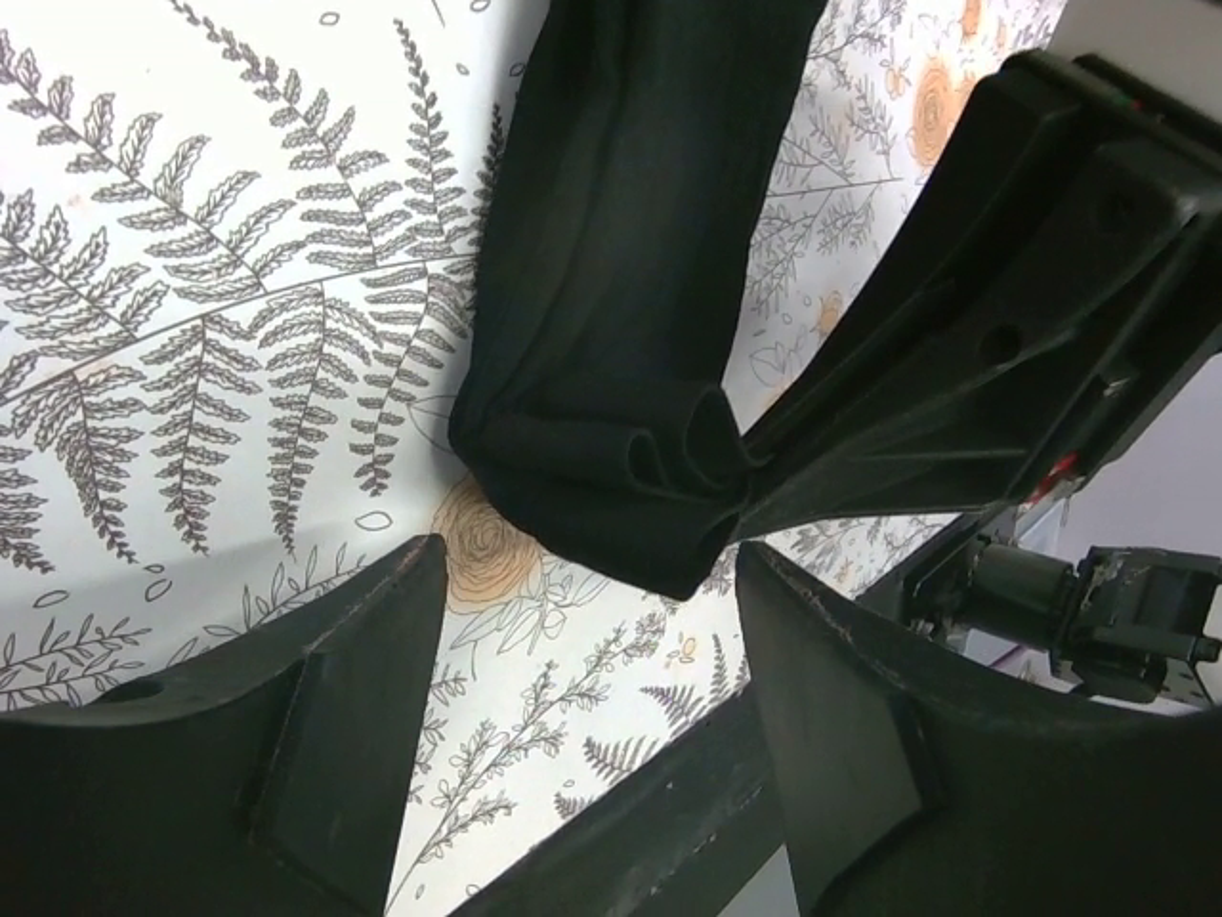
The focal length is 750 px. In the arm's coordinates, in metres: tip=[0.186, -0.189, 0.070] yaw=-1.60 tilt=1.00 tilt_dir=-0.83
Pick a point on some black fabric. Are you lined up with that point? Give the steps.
Black fabric: at (592, 421)
Where the gripper would land if lowered vertically: (431, 502)
Gap right in the image ≈ 0.017 m
Gap up in the image ≈ 0.023 m
Image right, in the arm's axes = (cos(yaw), sin(yaw)) = (cos(-1.60), sin(-1.60)) = (-0.029, -1.000)
Image up, in the arm's axes = (-sin(yaw), cos(yaw)) = (1.000, -0.029)
Move = gap right × image right + gap up × image up = 0.017 × (-0.029, -1.000) + 0.023 × (1.000, -0.029) = (0.023, -0.018) m
Goal = tip + move = (0.186, -0.189) + (0.023, -0.018) = (0.209, -0.207) m
Length of the move = √(0.023² + (-0.018)²) = 0.029 m
Lined up (within 0.02 m)? 0.029 ≥ 0.02, so no
